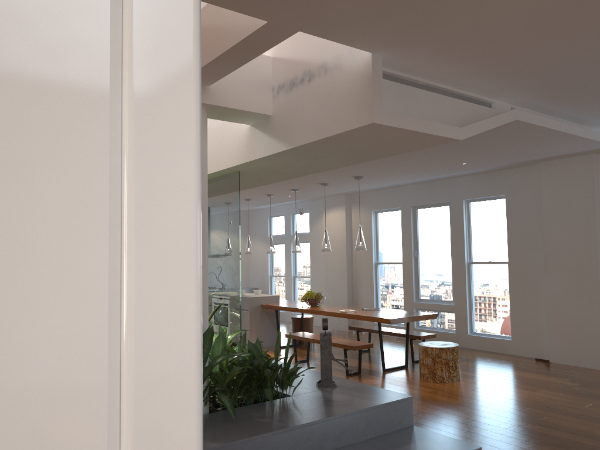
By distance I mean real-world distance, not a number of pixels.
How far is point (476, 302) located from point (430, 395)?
313 cm

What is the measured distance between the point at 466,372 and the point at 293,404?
338 cm

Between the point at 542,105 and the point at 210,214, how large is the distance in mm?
3219

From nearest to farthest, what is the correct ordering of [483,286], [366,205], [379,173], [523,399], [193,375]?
1. [193,375]
2. [523,399]
3. [379,173]
4. [483,286]
5. [366,205]

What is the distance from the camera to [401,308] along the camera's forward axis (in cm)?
937

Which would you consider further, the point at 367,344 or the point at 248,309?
the point at 248,309

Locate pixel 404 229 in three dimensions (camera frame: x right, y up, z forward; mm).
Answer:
(1861, -89, 9244)

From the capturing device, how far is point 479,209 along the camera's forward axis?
816 centimetres

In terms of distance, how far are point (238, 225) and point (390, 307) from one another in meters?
5.49

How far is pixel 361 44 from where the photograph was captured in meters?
3.10

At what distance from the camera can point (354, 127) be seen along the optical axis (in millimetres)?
3344

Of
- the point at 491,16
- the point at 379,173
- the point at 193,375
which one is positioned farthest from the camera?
the point at 379,173

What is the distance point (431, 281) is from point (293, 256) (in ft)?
13.1

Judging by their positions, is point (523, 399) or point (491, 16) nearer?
point (491, 16)

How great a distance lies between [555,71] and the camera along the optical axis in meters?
3.62

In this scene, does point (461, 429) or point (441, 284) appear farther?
point (441, 284)

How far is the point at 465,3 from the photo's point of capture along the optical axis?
2615 millimetres

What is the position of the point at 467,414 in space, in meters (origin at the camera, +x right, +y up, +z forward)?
(1.52, -1.72, 4.72)

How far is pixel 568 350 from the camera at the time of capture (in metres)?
6.76

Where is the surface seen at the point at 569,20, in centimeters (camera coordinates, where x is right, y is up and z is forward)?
(146, 111, 283)

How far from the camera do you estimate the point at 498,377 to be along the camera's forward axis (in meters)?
6.13

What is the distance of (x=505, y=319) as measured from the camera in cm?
771

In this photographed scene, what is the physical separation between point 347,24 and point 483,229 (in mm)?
5989
